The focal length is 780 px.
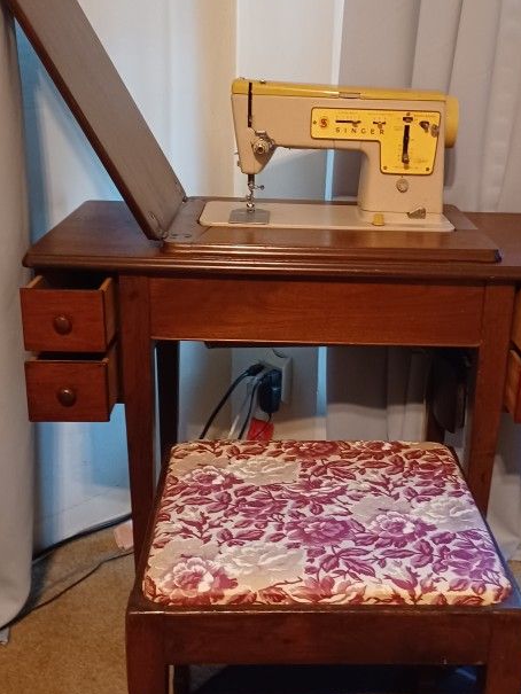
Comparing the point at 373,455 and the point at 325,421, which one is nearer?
the point at 373,455

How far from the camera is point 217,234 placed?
1.16 m

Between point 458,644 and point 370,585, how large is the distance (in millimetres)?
126

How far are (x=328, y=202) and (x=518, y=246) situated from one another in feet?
1.17

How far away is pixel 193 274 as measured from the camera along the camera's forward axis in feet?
3.58

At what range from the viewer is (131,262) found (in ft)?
3.52

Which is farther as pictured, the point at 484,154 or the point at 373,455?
the point at 484,154

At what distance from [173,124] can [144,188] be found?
21.6 inches

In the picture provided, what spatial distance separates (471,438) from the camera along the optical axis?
3.97 feet

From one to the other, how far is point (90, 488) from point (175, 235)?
833 mm

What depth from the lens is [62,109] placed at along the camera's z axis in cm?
148

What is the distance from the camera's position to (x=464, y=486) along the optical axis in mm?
1100

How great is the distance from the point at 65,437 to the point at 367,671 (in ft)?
2.54

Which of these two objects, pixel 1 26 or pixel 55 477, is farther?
pixel 55 477

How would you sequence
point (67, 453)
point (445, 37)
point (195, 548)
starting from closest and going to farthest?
point (195, 548) → point (445, 37) → point (67, 453)

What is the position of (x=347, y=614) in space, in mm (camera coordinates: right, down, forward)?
(99, 304, 898)

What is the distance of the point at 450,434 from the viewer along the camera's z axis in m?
1.62

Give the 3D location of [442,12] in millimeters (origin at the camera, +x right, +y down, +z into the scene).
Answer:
(323, -595, 1365)

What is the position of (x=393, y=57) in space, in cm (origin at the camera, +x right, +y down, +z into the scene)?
(24, -53, 142)

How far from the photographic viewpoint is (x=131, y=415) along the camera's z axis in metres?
1.19

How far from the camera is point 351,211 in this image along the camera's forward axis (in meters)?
1.31

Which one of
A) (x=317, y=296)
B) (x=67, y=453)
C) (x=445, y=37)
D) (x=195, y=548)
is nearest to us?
(x=195, y=548)

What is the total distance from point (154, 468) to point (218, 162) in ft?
2.67
